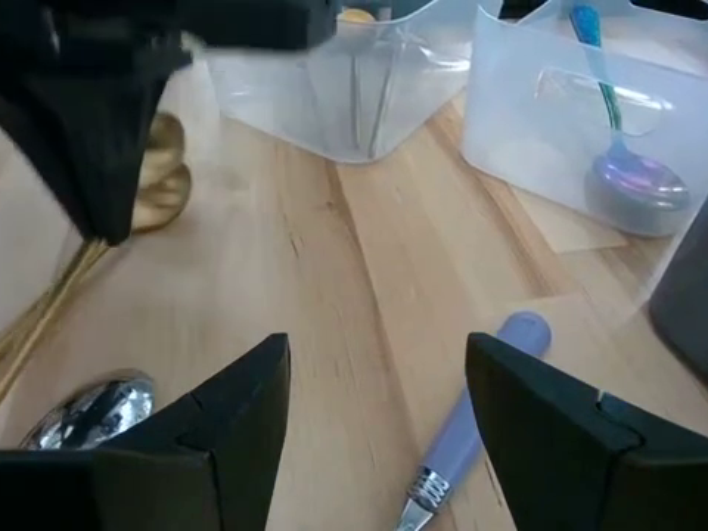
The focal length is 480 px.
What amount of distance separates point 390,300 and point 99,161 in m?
0.125

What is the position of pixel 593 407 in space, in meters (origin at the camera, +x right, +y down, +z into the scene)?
(0.035, 0.021, 0.071)

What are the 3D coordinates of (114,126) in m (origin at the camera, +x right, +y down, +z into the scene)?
(-0.081, -0.047, 0.159)

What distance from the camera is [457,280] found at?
219mm

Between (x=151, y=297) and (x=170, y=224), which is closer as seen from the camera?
(x=151, y=297)

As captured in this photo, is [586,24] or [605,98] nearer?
[605,98]

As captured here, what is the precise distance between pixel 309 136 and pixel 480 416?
0.698 feet

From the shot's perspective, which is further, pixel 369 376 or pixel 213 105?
pixel 213 105

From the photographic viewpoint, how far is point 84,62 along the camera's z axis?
14.2cm

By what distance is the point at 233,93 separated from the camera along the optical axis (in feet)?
0.970

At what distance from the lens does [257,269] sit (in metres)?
0.216

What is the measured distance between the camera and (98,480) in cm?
3.4

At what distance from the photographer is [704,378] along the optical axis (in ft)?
0.623

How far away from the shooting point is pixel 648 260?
23.6 centimetres

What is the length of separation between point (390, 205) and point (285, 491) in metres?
0.151

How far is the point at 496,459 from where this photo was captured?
0.302 feet

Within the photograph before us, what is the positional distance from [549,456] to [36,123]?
0.177 meters

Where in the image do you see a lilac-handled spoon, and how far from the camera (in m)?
(463, 434), 0.160 m
